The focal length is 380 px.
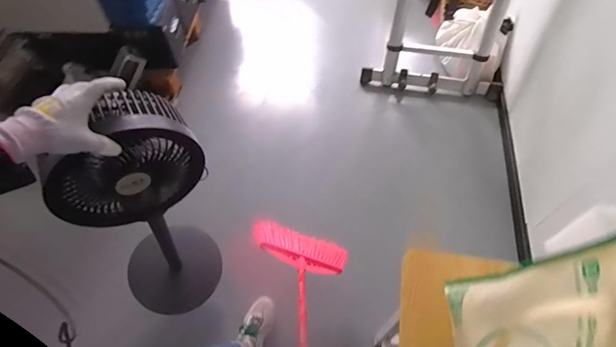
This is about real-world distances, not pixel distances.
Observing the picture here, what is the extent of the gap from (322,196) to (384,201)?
1.135ft

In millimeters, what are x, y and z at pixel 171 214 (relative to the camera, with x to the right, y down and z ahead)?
(-767, 230, 2121)

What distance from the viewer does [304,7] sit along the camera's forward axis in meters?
2.486

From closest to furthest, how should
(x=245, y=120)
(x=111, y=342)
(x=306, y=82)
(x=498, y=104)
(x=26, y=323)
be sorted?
(x=26, y=323) → (x=111, y=342) → (x=498, y=104) → (x=245, y=120) → (x=306, y=82)

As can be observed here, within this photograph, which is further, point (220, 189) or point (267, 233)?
point (220, 189)

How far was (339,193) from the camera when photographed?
209.8cm

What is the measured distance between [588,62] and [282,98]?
178.1cm

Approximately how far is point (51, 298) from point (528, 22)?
6.642ft

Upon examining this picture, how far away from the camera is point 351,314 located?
109.5 centimetres

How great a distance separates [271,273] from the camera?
1.321m

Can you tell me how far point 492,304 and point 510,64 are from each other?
1488mm

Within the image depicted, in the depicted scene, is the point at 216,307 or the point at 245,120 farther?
the point at 245,120

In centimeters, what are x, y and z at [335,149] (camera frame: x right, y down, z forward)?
(14.8, -13.1, 203.9)

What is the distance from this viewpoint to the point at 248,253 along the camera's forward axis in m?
1.385

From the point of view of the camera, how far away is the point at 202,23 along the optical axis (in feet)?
6.675

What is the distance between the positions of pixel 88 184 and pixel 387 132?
5.194 feet

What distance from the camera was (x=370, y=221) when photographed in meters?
2.091

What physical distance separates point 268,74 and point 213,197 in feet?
3.099

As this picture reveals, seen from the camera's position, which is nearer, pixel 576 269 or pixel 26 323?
pixel 576 269

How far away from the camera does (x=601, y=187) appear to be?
1.004 meters

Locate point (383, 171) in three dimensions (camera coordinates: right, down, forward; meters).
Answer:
(0.405, -0.013, 2.017)

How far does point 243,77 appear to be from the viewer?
2.558 meters

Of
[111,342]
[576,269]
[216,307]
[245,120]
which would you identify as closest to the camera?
[576,269]
